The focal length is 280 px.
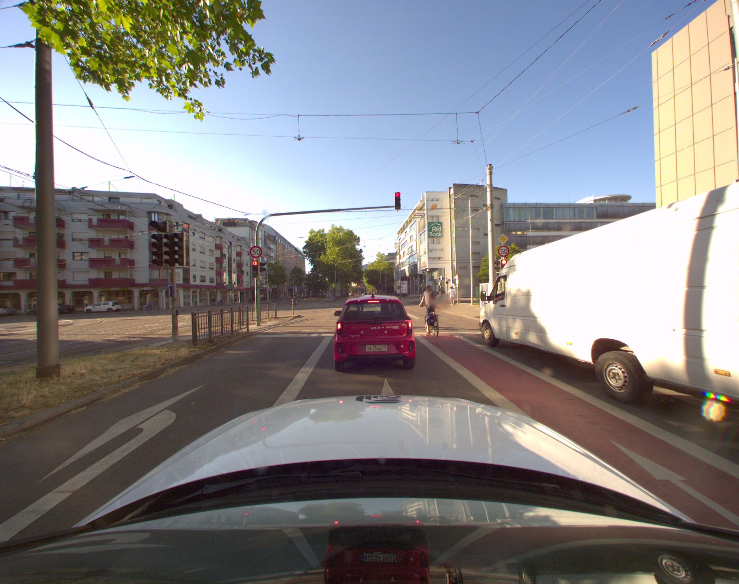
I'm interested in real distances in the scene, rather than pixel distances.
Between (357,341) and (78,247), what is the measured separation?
54590mm

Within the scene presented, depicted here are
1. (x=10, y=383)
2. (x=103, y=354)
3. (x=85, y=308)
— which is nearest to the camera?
(x=10, y=383)

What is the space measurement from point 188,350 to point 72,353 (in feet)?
16.5

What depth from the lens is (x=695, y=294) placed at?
116 inches

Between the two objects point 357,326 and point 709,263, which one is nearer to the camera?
point 709,263

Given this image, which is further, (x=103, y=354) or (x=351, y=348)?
(x=103, y=354)

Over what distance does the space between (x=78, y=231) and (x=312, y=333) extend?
5021 centimetres

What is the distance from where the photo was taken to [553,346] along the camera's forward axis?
17.0ft

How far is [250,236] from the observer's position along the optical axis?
3117 inches

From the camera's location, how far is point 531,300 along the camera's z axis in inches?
229

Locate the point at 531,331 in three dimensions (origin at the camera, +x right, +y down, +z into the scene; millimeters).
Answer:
(3308, 862, 5843)

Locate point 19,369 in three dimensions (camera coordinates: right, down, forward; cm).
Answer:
(-759, 168, 591)

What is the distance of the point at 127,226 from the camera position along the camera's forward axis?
130 ft

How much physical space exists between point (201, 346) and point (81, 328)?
48.0 feet

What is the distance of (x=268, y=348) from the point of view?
7830mm

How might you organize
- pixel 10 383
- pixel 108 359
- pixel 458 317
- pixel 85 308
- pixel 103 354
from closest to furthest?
pixel 10 383
pixel 108 359
pixel 103 354
pixel 458 317
pixel 85 308

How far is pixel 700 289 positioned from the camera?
291 cm

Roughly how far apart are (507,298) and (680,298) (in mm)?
3699

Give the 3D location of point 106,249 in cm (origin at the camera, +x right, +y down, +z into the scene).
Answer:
(-3899, -579, 4013)

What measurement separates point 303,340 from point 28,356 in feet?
25.6

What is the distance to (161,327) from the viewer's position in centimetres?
1541

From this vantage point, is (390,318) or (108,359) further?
(108,359)

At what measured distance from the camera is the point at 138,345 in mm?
8968
